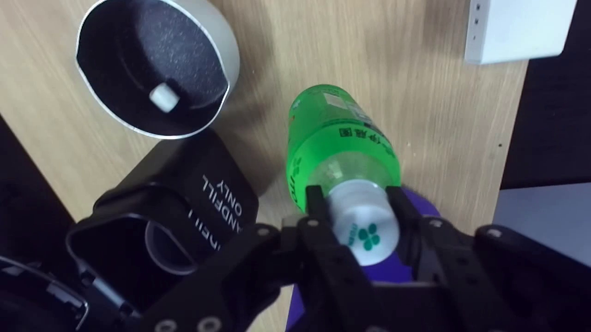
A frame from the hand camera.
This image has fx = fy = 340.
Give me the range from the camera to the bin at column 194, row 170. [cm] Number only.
38.9
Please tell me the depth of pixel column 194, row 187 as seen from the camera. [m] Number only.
0.375
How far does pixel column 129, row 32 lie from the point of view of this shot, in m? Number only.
0.438
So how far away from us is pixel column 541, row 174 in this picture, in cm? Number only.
134.8
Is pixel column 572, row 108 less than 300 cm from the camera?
yes
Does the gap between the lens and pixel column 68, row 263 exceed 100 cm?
yes
